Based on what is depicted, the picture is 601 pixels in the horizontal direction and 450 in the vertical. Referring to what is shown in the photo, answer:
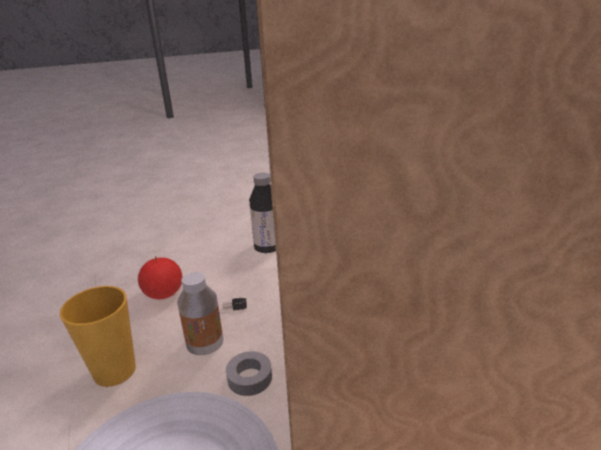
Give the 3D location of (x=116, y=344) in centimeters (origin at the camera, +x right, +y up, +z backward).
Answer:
(-22.6, -14.7, -57.1)

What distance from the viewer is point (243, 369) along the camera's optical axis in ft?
2.010

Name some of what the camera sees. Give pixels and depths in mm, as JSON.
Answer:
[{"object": "plug", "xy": [236, 304], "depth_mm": 719}, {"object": "bottle", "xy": [199, 315], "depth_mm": 610}, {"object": "cup", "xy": [102, 336], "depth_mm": 552}]

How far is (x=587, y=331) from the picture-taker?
36.2 cm

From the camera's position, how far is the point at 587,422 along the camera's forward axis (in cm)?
40.8

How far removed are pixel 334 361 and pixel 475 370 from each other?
0.393ft

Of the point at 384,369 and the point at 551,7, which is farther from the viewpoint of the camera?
the point at 384,369

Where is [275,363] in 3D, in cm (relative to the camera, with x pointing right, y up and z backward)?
(-3.3, -18.6, -62.4)

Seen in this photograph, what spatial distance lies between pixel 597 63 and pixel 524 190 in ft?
0.282

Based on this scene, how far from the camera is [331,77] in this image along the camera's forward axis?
0.294m

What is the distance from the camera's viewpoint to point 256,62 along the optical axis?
2.798 metres

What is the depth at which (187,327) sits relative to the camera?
622mm

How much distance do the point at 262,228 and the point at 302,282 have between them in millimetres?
479

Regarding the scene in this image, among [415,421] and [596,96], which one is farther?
[415,421]

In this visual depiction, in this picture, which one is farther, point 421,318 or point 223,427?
point 223,427

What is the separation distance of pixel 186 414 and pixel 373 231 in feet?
1.145

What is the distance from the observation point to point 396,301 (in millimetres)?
370

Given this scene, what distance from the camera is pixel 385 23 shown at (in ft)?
0.903
